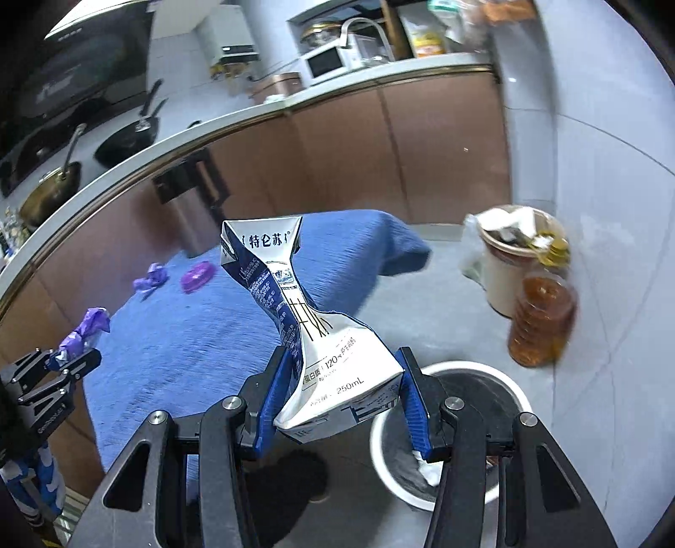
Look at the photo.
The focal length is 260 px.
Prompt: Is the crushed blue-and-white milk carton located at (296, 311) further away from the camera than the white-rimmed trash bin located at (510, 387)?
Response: No

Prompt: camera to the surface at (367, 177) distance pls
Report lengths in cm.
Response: Looks like 106.9 centimetres.

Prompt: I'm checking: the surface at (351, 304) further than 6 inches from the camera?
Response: Yes

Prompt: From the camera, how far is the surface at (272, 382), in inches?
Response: Somewhere near 3.4 inches.

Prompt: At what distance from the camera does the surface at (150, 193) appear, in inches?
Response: Estimated at 22.5 inches.

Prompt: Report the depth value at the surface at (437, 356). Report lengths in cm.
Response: Maybe 70.1 centimetres.

